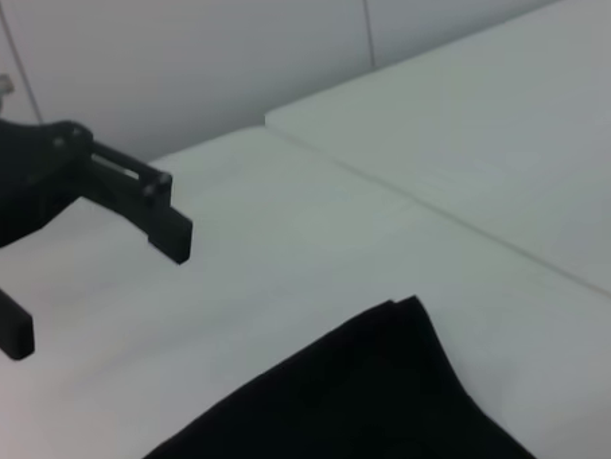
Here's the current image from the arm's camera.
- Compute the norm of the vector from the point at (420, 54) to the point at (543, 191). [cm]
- 43.4 cm.
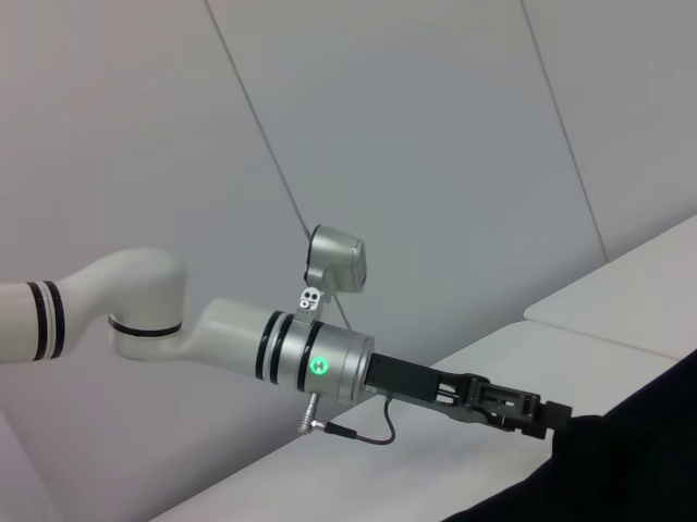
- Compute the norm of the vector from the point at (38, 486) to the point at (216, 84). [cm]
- 51.4 cm.
